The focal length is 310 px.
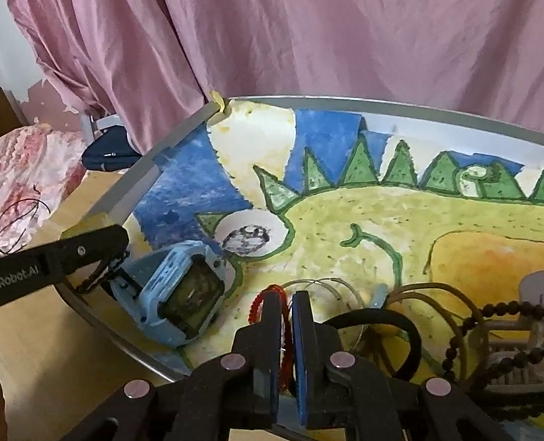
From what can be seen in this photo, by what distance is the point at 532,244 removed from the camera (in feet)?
0.477

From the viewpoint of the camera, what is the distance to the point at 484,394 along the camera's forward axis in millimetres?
81

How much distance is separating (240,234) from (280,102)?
0.504ft

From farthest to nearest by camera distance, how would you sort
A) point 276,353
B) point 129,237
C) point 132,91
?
point 132,91 > point 129,237 > point 276,353

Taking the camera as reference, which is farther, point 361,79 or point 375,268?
point 361,79

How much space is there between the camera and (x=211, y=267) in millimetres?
164

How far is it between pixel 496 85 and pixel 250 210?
0.617 m

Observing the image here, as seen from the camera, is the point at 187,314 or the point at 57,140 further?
the point at 57,140

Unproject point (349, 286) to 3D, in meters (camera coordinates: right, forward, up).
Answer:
(0.043, 0.166, -0.037)

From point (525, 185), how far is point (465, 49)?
472mm

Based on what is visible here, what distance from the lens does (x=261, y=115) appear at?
11.98 inches

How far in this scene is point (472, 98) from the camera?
0.529m

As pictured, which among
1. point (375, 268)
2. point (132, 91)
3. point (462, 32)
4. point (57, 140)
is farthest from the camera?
point (57, 140)

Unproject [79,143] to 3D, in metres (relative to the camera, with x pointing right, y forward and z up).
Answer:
(-0.867, 1.165, 0.343)

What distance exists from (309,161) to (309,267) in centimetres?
10.9

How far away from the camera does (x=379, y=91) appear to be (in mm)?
644

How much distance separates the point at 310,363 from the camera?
7.4 cm

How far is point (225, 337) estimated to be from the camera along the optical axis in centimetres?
15.9

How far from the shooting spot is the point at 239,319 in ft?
0.544

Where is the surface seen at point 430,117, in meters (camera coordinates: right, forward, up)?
(0.136, 0.232, 0.090)

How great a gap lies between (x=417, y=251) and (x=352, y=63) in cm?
60.3

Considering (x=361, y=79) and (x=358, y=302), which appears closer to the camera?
(x=358, y=302)

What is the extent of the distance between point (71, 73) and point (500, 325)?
1.347 meters
